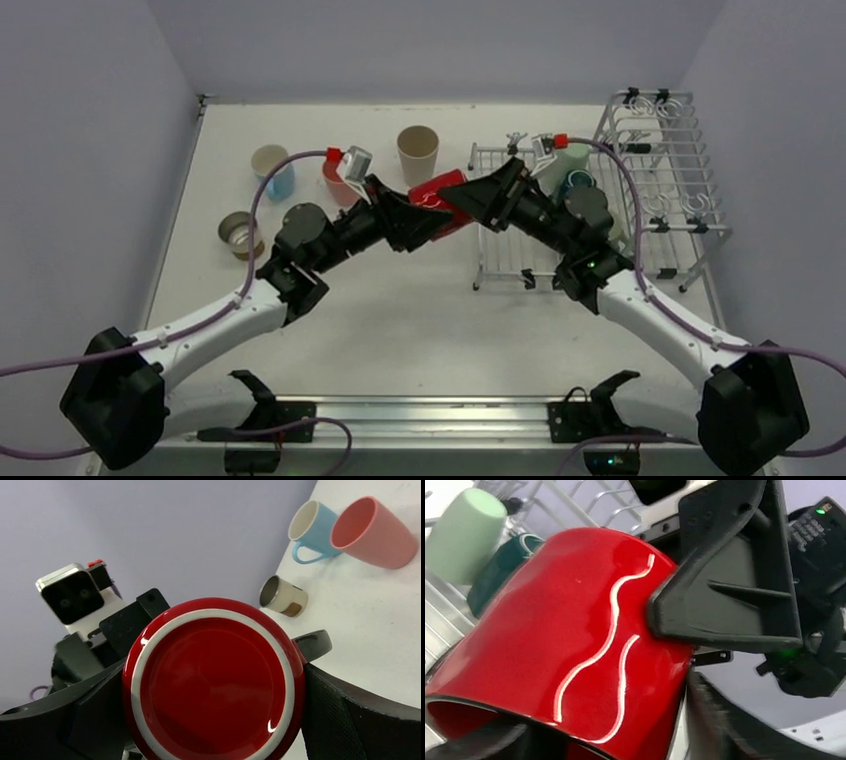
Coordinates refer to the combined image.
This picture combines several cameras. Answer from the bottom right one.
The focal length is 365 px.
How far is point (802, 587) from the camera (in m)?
0.244
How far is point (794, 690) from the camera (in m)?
0.294
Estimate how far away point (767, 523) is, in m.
0.172
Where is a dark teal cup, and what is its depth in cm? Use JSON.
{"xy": [498, 573], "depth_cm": 42.2}
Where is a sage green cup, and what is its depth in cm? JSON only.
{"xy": [462, 534], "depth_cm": 42.5}
